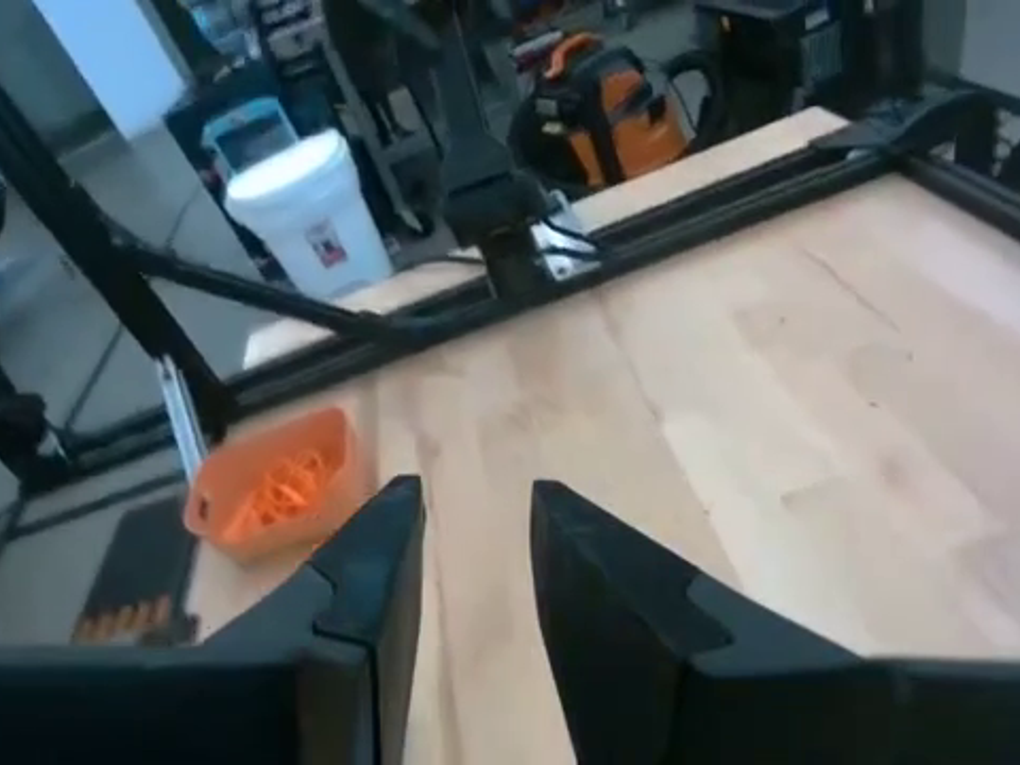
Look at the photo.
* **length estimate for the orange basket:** 161 mm
